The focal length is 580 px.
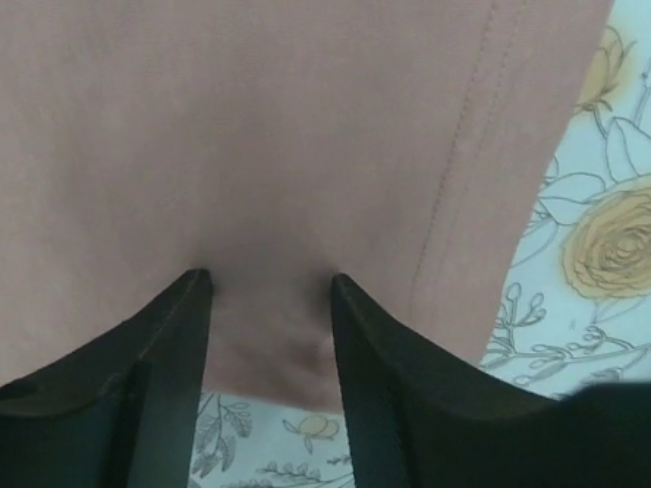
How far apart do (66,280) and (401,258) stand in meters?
0.087

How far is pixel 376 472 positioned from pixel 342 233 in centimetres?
7.2

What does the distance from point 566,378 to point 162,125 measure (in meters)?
0.150

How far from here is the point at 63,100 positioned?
117mm

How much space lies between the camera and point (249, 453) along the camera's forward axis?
0.631 feet

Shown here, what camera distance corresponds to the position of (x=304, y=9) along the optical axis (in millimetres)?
116

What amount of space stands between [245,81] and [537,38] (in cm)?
6.5

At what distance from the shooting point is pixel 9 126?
0.118 metres

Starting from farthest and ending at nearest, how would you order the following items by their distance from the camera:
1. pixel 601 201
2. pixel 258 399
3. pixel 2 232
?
pixel 258 399 → pixel 601 201 → pixel 2 232

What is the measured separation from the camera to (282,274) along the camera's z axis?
152mm

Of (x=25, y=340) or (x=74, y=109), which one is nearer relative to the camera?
(x=74, y=109)

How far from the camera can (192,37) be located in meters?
0.115

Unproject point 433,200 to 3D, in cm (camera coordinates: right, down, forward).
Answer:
(2.7, -1.1, 14.7)

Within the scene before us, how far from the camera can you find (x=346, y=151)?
0.136 meters

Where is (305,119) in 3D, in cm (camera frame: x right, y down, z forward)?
(-0.5, -2.8, 13.0)

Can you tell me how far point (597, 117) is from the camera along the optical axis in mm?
142

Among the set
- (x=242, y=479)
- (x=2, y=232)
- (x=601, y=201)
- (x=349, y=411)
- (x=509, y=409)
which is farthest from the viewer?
(x=242, y=479)

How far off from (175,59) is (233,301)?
0.066m

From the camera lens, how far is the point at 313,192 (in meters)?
0.140

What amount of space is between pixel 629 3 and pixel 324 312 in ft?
0.336

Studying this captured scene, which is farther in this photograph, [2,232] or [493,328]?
[493,328]

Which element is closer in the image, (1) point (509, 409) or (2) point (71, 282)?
(1) point (509, 409)

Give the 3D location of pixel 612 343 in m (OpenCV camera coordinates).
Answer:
(0.088, 0.031, 0.187)
